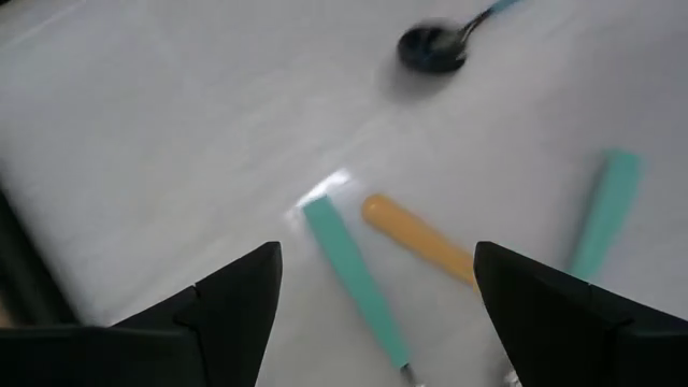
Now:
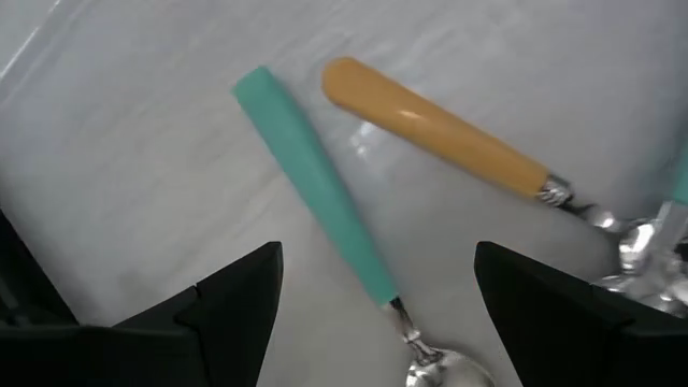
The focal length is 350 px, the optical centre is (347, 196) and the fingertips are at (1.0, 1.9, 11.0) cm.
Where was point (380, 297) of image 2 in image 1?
[396, 360]
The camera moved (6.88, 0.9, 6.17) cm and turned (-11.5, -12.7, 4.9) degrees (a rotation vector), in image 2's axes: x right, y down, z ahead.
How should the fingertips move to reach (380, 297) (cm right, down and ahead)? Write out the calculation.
Match in image 1: (396, 360)
Lens distortion: small
Corrected for the turn = (396, 360) rotated by (11.5, 12.7, -4.9) degrees = (484, 280)
Parallax in x = 484 - 380 = 104 px
Pixels from centre = 484 - 347 = 137 px
Depth = (focal length · move right - pixels from centre · move ahead) / parallax = (350 · 6.88 - 137 · 6.17) / 104 = (2408 - 845.29) / 104 = 1562.71 / 104 = 15.0 cm
Right of the camera = (x - centre x) · depth / focal length = (380 - 347) · 15.0 / 350 = 1.4 cm
Down from the camera = (y - centre y) · depth / focal length = (297 - 196) · 15.0 / 350 = 4.3 cm
From the fingertips = (right, down, depth) - fingertips = (1.4, 4.3, 15.0) - (1.0, 1.9, 11.0) = (0.4, 2.4, 4.0) cm
Would closing now pinch that exact spot? no
